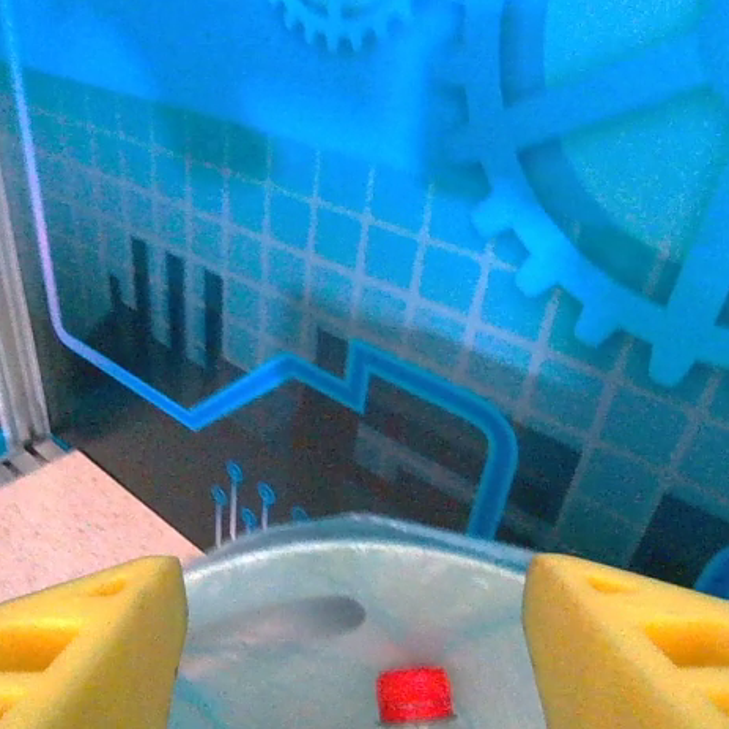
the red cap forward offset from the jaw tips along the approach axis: 9 cm.
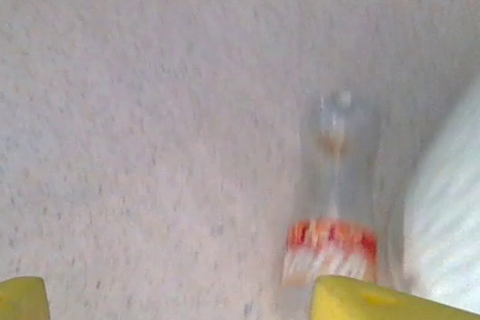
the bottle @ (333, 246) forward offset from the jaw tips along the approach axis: 18 cm.
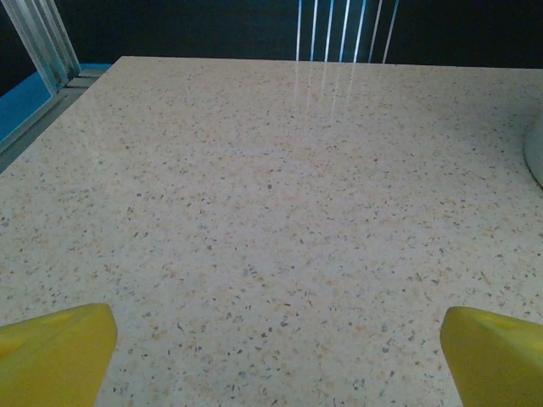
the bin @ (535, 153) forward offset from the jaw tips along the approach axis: 19 cm.
